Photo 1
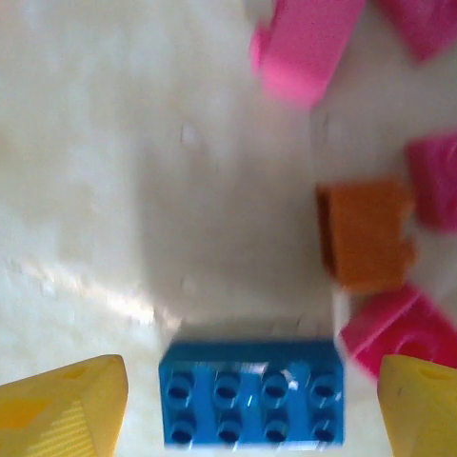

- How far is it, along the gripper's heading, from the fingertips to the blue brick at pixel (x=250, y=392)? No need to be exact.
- ~0.02m.
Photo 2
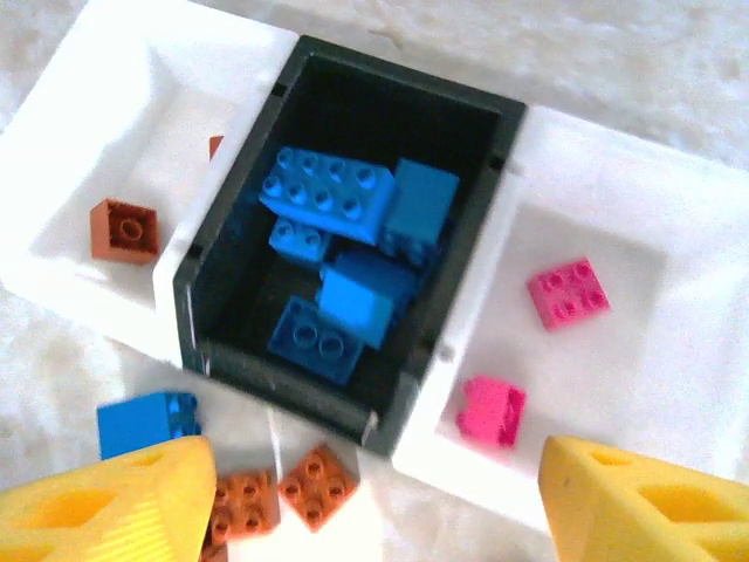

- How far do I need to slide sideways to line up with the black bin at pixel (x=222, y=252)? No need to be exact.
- 0.07m to the left.
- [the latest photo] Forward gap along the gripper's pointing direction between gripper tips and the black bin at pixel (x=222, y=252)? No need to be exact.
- ~0.14m.
